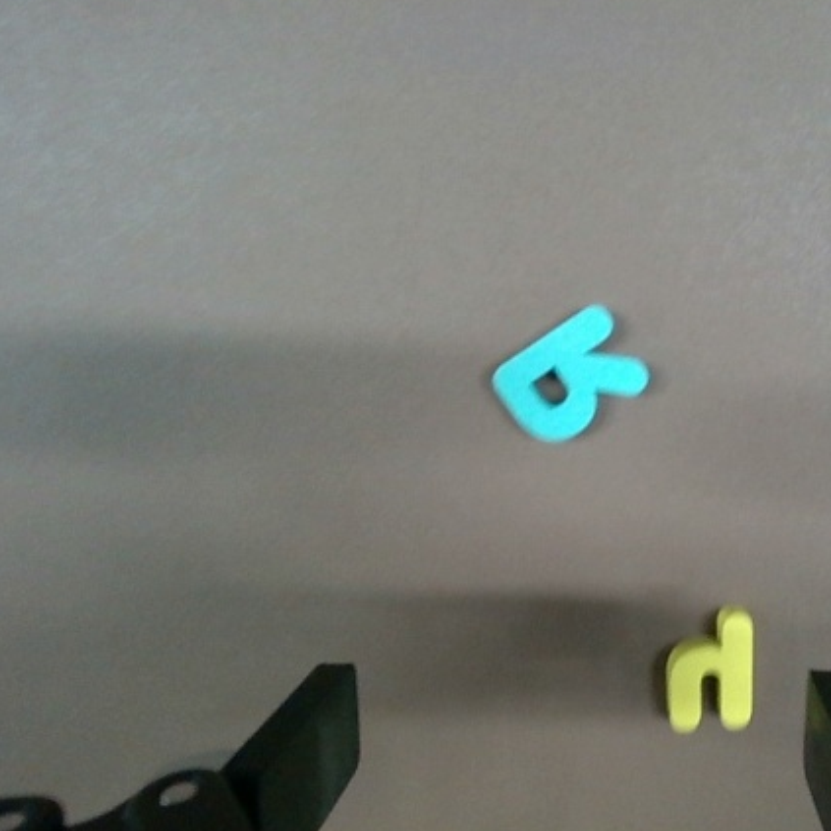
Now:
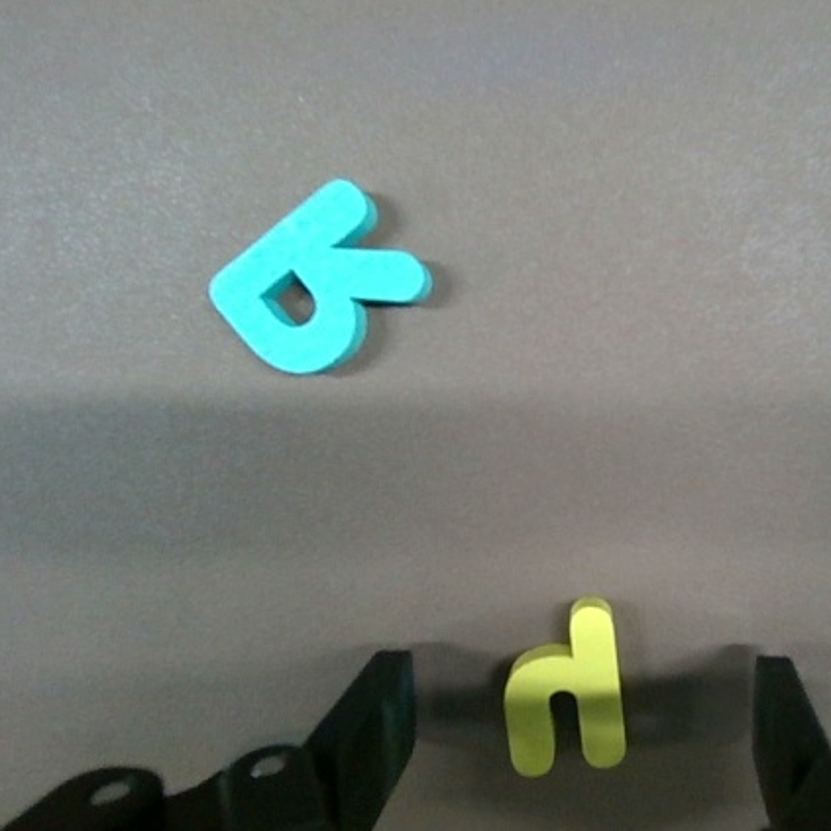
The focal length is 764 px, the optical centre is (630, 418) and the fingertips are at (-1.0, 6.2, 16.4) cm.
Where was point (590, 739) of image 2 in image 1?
[728, 709]
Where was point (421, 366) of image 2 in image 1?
[634, 438]
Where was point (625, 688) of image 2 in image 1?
[756, 674]
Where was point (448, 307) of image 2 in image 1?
[658, 397]
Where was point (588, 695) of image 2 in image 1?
[729, 678]
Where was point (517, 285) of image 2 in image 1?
[708, 385]
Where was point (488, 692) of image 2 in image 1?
[652, 670]
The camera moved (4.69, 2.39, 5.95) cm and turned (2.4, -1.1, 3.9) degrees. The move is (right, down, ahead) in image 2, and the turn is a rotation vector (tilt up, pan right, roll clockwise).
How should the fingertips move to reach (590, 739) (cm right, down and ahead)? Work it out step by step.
In image 1: (728, 709)
Lens distortion: small
With the camera's turn undone = (728, 709) rotated by (-2.4, 1.1, -3.9) degrees = (766, 739)
Shift in x = 766 - 590 = 176 px
Pixels from centre = 766 - 630 = 136 px
Depth = (focal length · move right - pixels from centre · move ahead) / shift = (764 · 4.69 - 136 · 5.95) / 176 = (3583.16 - 809.2) / 176 = 2773.96 / 176 = 15.8 cm
Right of the camera = (x - centre x) · depth / focal length = (590 - 630) · 15.8 / 764 = -0.8 cm
Down from the camera = (y - centre y) · depth / focal length = (739 - 418) · 15.8 / 764 = 6.6 cm
From the fingertips = (right, down, depth) - fingertips = (-0.8, 6.6, 15.8) - (-1.0, 6.2, 16.4) = (0.2, 0.4, -0.6) cm
Would the fingertips close on that exact spot? yes
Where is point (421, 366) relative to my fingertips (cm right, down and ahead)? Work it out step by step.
In image 1: (634, 438)
Lens distortion: small
With the camera's turn undone = (634, 438) rotated by (-2.4, 1.1, -3.9) degrees = (651, 469)
Shift in x = 651 - 421 = 230 px
Pixels from centre = 651 - 630 = 21 px
Depth = (focal length · move right - pixels from centre · move ahead) / shift = (764 · 4.69 - 21 · 5.95) / 230 = (3583.16 - 124.95) / 230 = 3458.21 / 230 = 15.0 cm
Right of the camera = (x - centre x) · depth / focal length = (421 - 630) · 15.0 / 764 = -4.1 cm
Down from the camera = (y - centre y) · depth / focal length = (366 - 418) · 15.0 / 764 = -1.0 cm
From the fingertips = (right, down, depth) - fingertips = (-4.1, -1.0, 15.0) - (-1.0, 6.2, 16.4) = (-3.1, -7.2, -1.4) cm
Would the fingertips close on that exact spot? no
